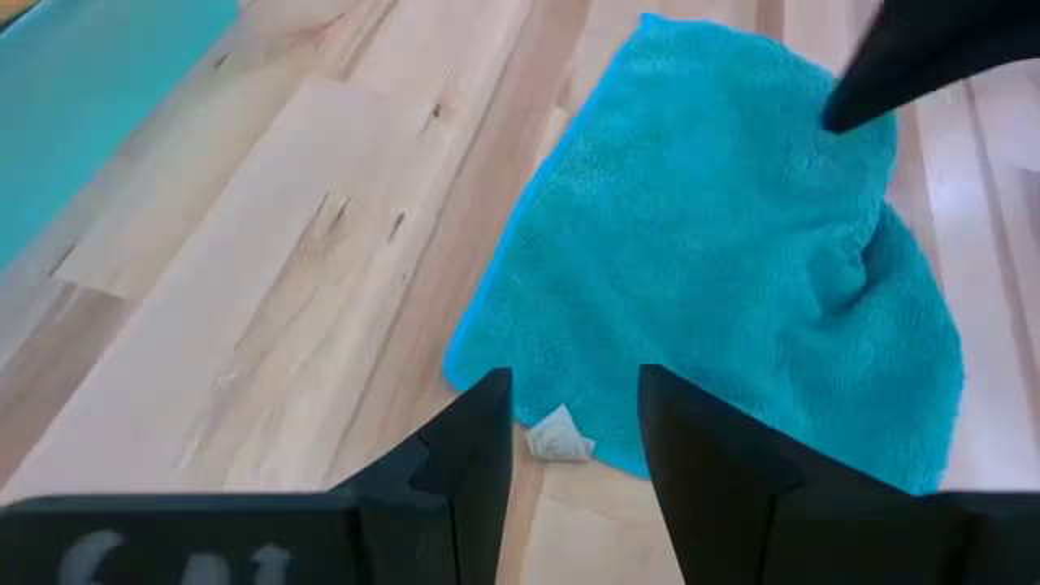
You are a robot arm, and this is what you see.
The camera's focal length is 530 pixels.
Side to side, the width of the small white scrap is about 1.8 centimetres.
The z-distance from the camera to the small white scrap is 20.7 centimetres.
